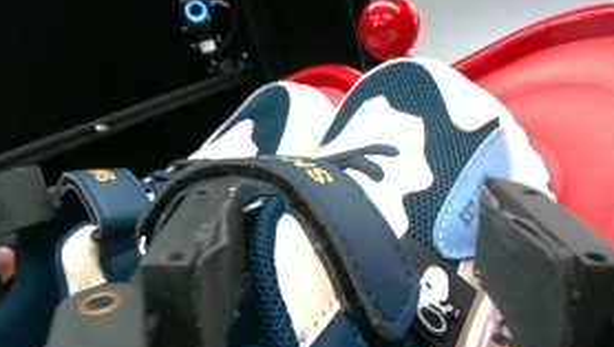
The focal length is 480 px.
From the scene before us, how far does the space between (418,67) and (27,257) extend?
18.1 cm

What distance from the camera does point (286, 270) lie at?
0.098 metres

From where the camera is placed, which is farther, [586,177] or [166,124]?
[166,124]

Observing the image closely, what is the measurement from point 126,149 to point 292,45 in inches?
24.69

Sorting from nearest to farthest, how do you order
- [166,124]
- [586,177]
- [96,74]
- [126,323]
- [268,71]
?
[126,323] < [586,177] < [96,74] < [166,124] < [268,71]

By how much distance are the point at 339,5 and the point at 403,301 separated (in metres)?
1.404

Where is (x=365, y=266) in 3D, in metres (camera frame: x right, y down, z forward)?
(0.013, 0.020, 0.102)

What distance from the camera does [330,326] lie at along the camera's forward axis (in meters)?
0.097

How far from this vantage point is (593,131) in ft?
0.580

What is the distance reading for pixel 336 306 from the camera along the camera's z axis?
3.90 inches

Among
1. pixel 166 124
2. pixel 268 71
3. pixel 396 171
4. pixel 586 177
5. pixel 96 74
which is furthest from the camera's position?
pixel 268 71

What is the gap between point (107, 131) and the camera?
112.1 cm

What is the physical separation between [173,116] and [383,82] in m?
1.131

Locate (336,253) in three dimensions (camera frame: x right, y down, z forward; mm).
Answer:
(6, 17, 100)

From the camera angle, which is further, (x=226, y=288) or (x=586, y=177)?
(x=586, y=177)

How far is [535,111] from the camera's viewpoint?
0.202 m

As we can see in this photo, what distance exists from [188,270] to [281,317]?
0.105 ft

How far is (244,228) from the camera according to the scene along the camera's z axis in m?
0.092

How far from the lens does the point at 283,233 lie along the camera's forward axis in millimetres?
96

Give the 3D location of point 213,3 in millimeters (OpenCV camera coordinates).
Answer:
(-255, -464, 1327)

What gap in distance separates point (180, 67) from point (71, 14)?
276 mm

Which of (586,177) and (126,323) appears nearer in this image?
(126,323)

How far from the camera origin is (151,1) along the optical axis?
48.64 inches
